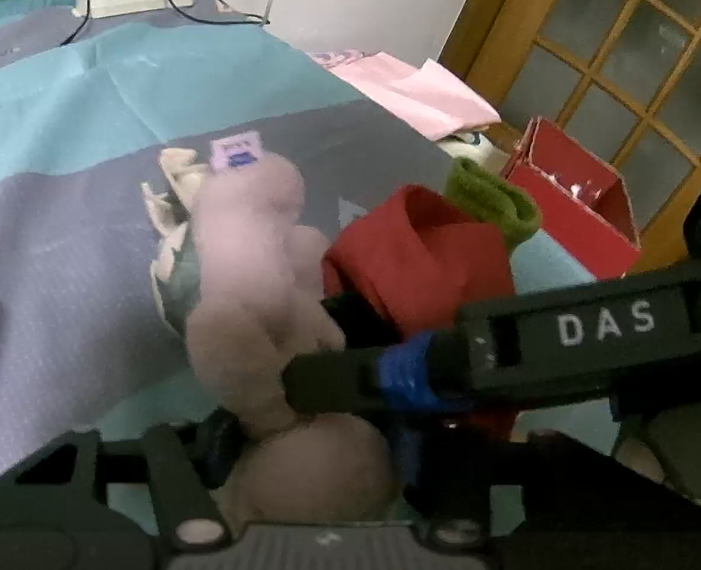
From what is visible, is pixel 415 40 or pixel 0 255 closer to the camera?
pixel 0 255

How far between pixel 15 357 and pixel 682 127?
59.58 inches

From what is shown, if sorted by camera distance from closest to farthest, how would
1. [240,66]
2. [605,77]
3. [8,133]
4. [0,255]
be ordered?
[0,255]
[8,133]
[240,66]
[605,77]

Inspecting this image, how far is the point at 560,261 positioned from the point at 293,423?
310 mm

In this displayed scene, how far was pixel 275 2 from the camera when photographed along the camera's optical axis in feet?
2.297

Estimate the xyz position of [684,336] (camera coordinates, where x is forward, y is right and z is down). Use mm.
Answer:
(57, 55, 8)

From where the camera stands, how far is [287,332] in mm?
129

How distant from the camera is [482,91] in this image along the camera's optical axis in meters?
1.354

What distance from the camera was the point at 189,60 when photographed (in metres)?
0.375

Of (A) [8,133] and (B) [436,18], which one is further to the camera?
(B) [436,18]

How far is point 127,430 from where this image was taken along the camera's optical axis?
6.03 inches

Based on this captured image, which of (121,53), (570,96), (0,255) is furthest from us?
(570,96)

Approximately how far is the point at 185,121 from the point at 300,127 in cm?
9.6

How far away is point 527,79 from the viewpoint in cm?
125.1

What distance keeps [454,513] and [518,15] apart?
1501mm

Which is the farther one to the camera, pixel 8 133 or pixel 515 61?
pixel 515 61

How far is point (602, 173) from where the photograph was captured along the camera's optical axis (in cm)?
63.5

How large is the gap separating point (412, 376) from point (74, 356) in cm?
15.2

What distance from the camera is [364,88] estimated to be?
58.6cm

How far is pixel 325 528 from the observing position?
0.058 m

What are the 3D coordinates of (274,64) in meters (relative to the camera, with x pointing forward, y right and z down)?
(0.428, -0.080, -0.238)

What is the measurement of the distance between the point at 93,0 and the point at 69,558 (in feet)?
1.937

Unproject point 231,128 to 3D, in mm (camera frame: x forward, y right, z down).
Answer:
(320, -91, -122)
